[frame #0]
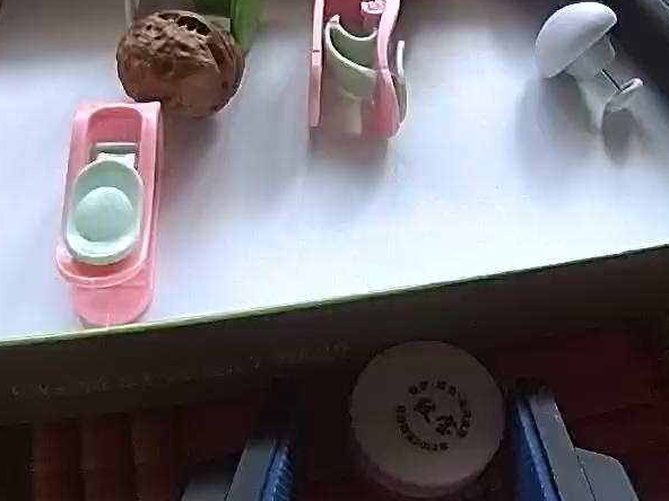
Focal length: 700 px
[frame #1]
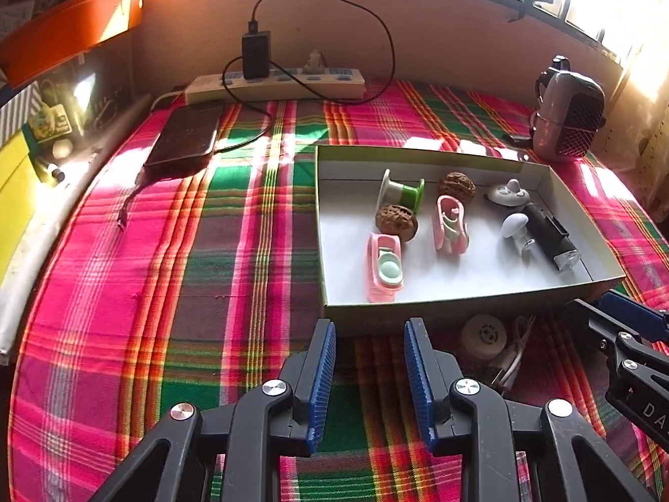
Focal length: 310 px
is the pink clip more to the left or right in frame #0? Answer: left
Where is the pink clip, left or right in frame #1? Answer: right
